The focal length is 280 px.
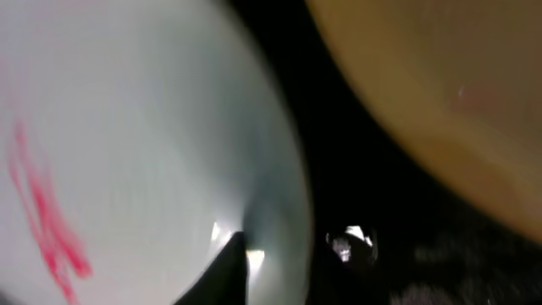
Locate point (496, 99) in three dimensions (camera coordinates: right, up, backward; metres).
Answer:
(0.063, 0.014, -0.075)

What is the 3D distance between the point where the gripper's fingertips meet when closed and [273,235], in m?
0.008

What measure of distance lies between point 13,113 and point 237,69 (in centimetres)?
9.9

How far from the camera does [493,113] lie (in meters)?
0.076

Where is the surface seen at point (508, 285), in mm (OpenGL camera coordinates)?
(79, -44, -90)

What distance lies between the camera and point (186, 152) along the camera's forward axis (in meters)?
0.101

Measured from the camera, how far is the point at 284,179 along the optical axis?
9.7 cm

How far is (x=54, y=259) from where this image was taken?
12.6cm

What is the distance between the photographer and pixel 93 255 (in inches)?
4.77

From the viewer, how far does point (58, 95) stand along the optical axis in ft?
0.351

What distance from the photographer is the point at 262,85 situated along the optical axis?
9.0 centimetres

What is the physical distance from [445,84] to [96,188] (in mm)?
132

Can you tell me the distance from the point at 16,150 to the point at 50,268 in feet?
0.187

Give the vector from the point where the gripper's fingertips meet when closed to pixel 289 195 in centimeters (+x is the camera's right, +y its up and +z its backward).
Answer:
(0.8, 1.9, -0.3)

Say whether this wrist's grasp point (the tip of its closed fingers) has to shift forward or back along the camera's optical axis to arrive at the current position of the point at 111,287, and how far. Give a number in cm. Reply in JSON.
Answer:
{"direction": "forward", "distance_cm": 2.9}

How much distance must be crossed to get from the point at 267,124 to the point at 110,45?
6.3cm

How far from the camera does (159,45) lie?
93mm

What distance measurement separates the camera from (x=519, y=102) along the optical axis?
0.243ft

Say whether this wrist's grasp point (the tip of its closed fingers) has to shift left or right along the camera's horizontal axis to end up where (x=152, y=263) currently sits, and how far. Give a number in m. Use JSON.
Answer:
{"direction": "left", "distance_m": 0.049}

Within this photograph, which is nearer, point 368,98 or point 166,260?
point 368,98

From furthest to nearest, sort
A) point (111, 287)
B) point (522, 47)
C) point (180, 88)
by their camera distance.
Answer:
point (111, 287)
point (180, 88)
point (522, 47)

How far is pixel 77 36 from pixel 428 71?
0.388 ft

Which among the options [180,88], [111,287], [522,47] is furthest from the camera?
[111,287]

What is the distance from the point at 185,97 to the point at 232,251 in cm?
5.5

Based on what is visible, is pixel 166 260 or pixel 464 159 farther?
pixel 166 260

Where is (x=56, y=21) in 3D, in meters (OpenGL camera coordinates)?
(-0.077, 0.047, -0.099)

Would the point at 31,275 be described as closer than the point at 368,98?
No
